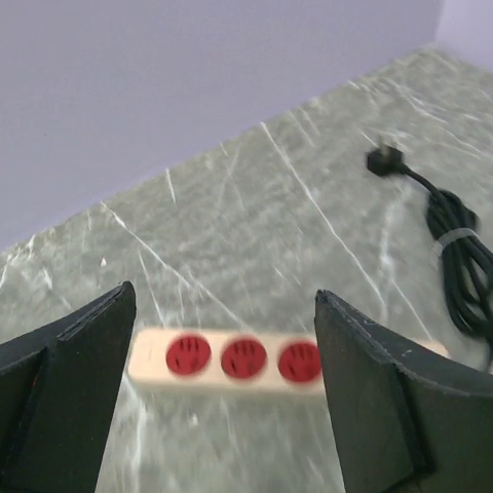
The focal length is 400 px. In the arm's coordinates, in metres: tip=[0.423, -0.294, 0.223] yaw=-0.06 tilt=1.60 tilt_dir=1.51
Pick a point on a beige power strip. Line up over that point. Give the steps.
Beige power strip: at (198, 359)
Going straight down, the gripper lands at: (257, 449)
Offset right in the image ≈ -0.044 m
Offset up in the image ≈ 0.057 m
Image right, in the arm's axes = (cos(yaw), sin(yaw)) = (cos(-0.06), sin(-0.06)) = (0.998, -0.060)
Image up, in the arm's axes = (-sin(yaw), cos(yaw)) = (0.060, 0.998)
Move = offset right × image right + offset up × image up = -0.044 × (0.998, -0.060) + 0.057 × (0.060, 0.998) = (-0.040, 0.060) m
Goal = tip + move = (0.423, -0.294) + (-0.040, 0.060) = (0.383, -0.234) m
Distance to move = √((-0.040)² + 0.060²) = 0.072 m
Lined up to begin with (within 0.02 m)? 0.072 ≥ 0.02, so no
